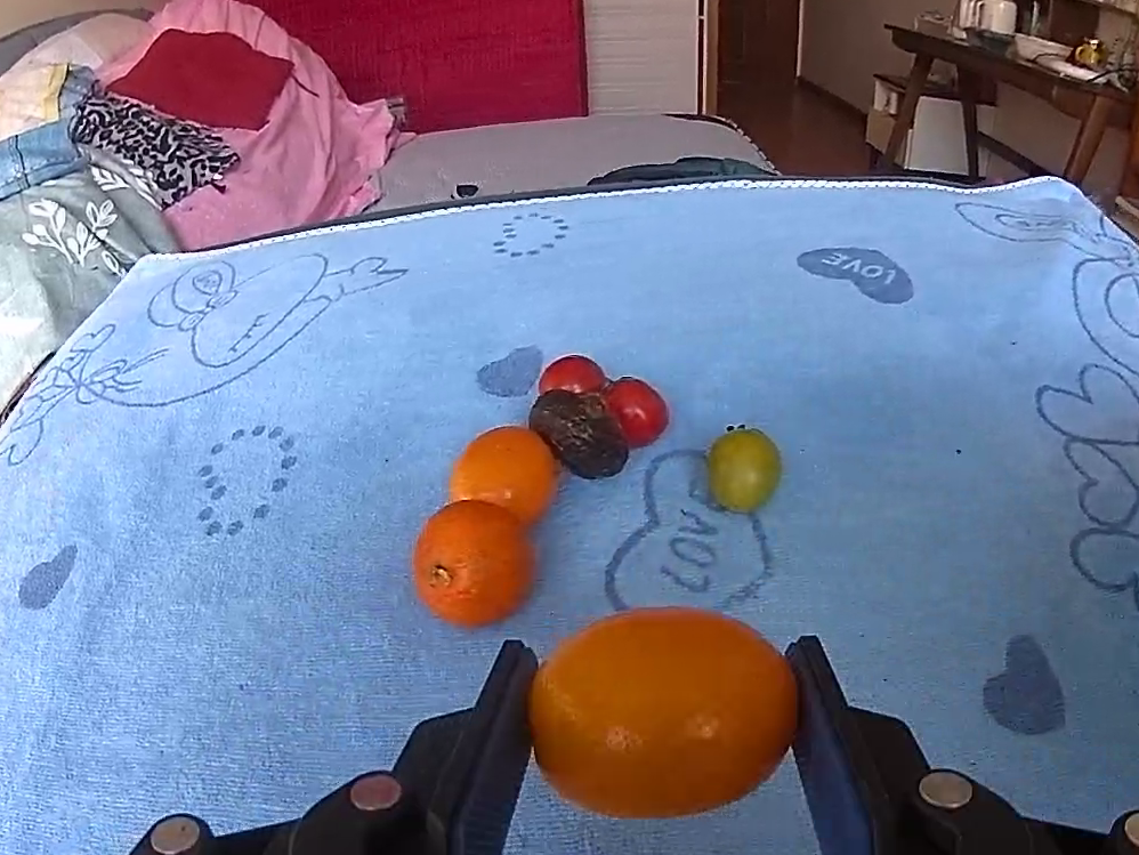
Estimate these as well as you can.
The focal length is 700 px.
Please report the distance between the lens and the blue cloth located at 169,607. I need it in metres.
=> 0.21 metres
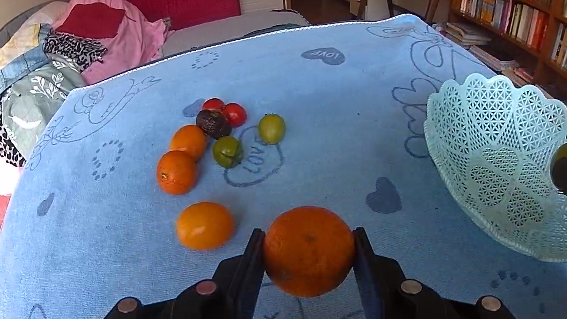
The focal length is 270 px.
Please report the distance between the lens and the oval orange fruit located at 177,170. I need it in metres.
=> 0.21 metres
